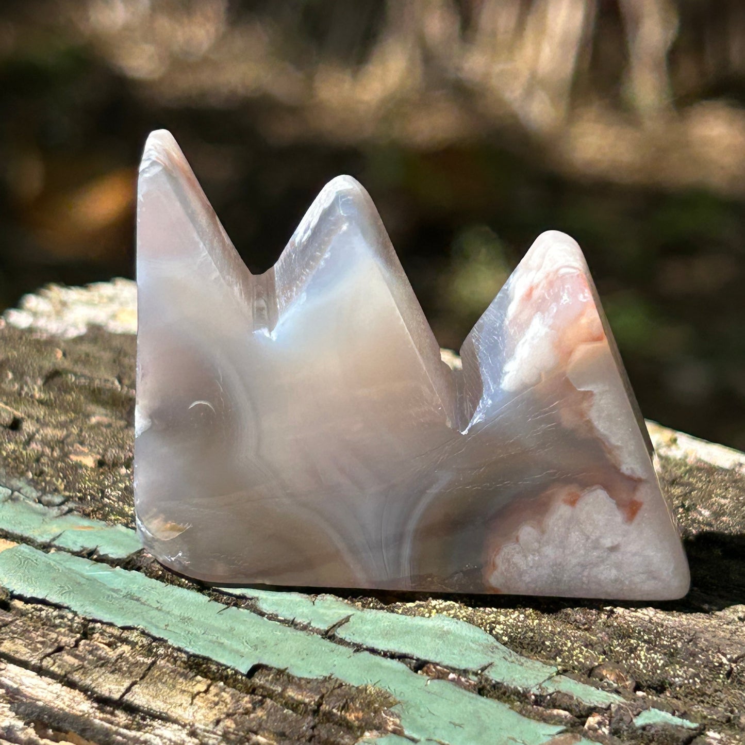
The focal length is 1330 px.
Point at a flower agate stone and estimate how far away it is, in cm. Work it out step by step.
Position in the image: (381, 418)
Opposite edges: (138, 328), (675, 530)
Span in the image = √((675 - 138)² + (530 - 328)²) = 574 px
Physical span ≈ 6.1 cm
Distance from the camera = focal length × physical span / span in the image = 1330 × 6.1 / 574 = 14.1 cm
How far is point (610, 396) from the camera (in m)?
0.14
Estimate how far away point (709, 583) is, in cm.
15.0
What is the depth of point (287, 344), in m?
0.14
